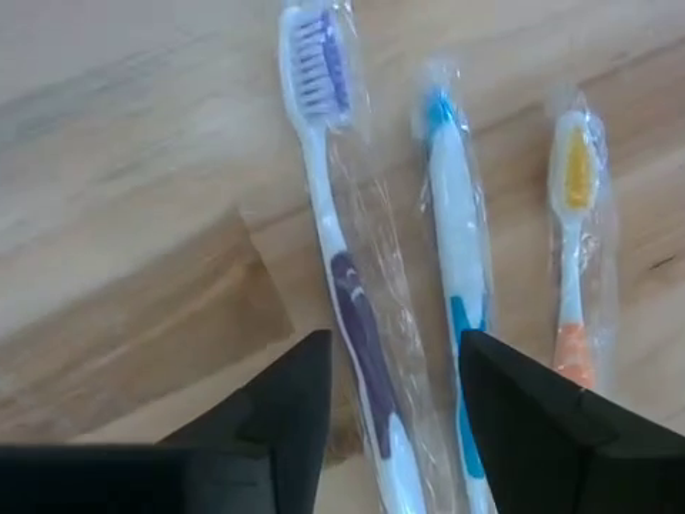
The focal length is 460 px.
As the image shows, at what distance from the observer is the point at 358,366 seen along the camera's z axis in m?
0.139

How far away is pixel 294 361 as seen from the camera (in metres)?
0.084

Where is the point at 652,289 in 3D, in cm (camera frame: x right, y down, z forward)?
(10.7, 1.1, 15.4)

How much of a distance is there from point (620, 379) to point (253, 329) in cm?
12.5

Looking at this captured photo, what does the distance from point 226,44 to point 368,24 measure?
0.132 ft

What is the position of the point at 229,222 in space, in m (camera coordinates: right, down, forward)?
(-0.031, -0.010, 0.130)

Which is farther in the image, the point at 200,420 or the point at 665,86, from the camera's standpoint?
the point at 665,86

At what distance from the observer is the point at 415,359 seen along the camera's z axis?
0.466 feet

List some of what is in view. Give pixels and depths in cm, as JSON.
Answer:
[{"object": "orange toothbrush", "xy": [570, 244], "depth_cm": 14.7}, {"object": "purple-handled toothbrush", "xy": [347, 271], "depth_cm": 13.6}, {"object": "blue toothbrush", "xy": [455, 244], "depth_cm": 13.8}]

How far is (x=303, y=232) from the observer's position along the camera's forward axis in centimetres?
13.3

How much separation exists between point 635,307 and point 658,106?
6.8 centimetres

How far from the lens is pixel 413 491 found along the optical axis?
0.145 meters

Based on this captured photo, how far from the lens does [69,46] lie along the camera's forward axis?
0.120m

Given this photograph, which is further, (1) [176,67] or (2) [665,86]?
(2) [665,86]

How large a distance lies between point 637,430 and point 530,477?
0.73 inches

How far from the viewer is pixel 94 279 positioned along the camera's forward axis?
0.411ft

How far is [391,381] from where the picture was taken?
0.141m

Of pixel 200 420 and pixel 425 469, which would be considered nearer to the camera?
pixel 200 420
